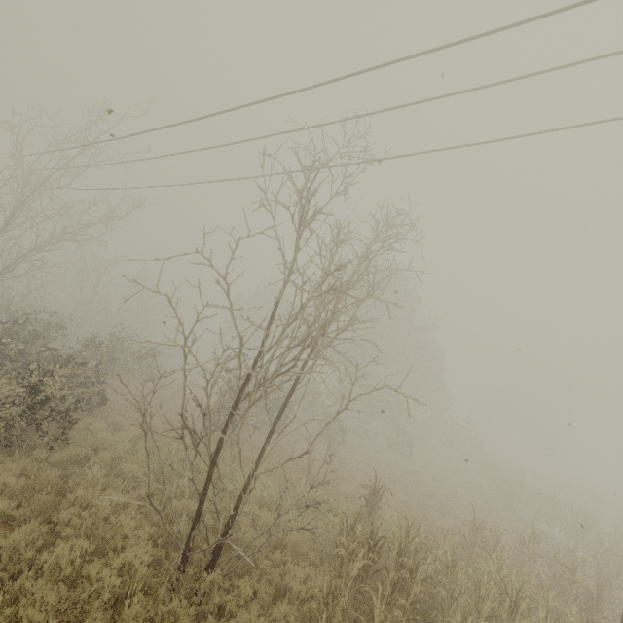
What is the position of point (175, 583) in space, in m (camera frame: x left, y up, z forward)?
(2.42, -4.85, 5.55)

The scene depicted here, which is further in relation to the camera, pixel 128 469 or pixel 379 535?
pixel 379 535

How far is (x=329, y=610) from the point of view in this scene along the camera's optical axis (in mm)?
5020

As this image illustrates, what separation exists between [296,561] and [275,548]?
2.95 ft

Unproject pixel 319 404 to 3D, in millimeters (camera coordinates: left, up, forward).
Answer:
(-649, -7293, 24438)

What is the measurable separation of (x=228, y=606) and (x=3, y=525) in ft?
14.9

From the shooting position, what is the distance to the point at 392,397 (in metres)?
26.6

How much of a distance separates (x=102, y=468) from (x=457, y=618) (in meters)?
9.50

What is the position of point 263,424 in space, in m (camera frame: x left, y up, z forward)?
(3.04, -7.16, 19.66)

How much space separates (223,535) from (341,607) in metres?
2.52

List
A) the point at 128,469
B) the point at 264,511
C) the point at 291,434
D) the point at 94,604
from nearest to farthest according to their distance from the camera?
1. the point at 94,604
2. the point at 128,469
3. the point at 264,511
4. the point at 291,434

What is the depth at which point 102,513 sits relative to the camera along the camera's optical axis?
6820mm

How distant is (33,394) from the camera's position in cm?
895

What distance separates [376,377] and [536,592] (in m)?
20.6

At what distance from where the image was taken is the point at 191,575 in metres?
6.09

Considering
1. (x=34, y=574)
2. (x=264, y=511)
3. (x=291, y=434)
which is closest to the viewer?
(x=34, y=574)

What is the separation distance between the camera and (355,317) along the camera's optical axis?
6.94 meters

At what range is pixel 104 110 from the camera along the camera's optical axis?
17.5m

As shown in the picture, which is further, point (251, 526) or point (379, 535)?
point (379, 535)

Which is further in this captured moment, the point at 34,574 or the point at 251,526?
the point at 251,526

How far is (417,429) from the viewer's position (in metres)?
33.8

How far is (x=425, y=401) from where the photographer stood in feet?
110
